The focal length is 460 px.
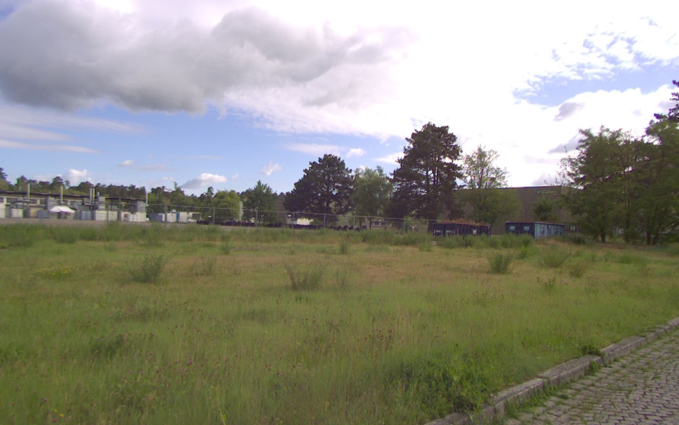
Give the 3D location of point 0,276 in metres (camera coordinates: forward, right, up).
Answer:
(8.57, -6.71, -1.21)

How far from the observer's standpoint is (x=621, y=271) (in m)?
16.3

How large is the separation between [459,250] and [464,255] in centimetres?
377

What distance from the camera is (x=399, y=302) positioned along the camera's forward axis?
7.54 metres

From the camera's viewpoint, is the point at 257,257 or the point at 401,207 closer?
the point at 257,257

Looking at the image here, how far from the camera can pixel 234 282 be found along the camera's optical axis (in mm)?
9666

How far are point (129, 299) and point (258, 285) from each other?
122 inches

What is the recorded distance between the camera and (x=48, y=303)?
6.58 metres

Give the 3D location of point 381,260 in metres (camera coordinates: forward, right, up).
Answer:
(17.73, 1.59, -1.78)

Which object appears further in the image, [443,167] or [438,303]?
[443,167]

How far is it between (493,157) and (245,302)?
71944 mm

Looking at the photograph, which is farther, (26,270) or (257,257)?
(257,257)

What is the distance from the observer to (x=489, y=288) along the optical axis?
10.2 meters

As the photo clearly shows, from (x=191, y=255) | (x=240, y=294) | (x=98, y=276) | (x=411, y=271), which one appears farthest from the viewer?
(x=191, y=255)

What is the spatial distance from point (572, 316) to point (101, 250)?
48.1 ft

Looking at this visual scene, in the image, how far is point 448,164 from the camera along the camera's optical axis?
7994 centimetres

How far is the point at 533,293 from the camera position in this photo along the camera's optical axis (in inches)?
389

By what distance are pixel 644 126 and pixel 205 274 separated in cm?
4066

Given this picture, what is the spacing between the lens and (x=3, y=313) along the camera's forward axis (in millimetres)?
5536

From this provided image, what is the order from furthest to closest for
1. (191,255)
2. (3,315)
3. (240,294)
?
1. (191,255)
2. (240,294)
3. (3,315)

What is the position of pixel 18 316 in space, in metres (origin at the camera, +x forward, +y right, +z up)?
(5.48, -4.06, -1.26)

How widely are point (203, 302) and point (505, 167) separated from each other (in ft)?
242

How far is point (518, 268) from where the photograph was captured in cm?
1640
